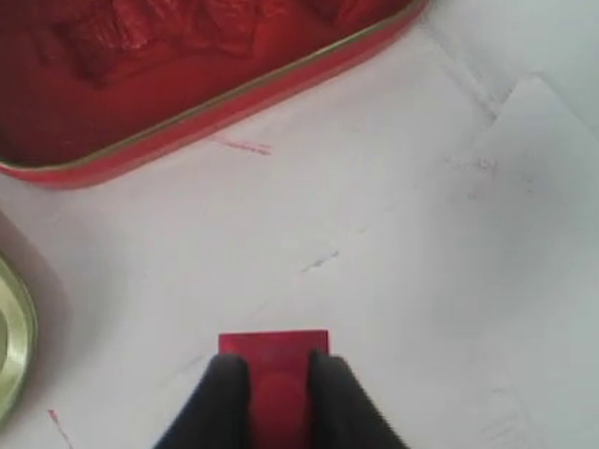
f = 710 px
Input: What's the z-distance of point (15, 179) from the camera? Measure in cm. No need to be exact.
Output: 19
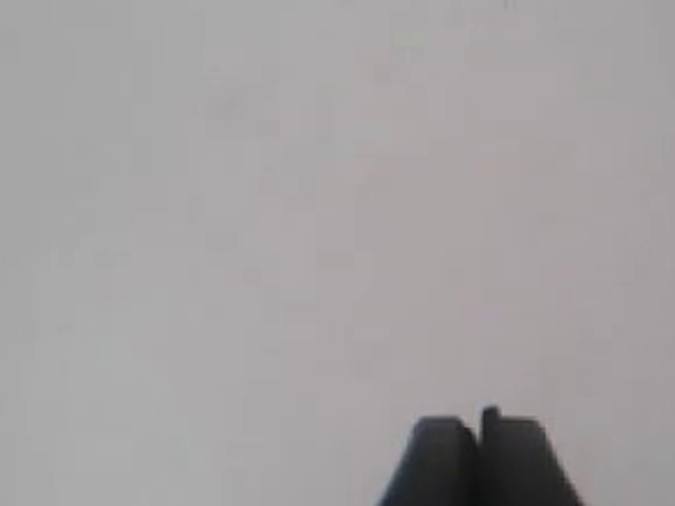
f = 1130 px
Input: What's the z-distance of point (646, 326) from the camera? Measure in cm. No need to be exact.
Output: 31
